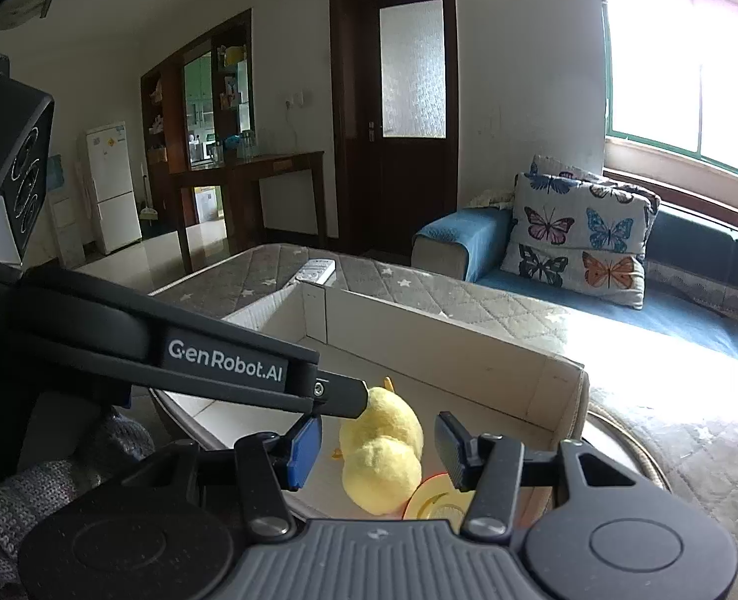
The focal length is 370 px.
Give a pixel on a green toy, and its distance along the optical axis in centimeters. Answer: Green toy not visible.
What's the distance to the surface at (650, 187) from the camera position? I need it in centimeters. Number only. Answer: 154.6
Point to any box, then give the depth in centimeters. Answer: (452, 353), 29.8 centimetres
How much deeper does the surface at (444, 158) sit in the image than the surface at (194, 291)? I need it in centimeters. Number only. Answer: 155.3
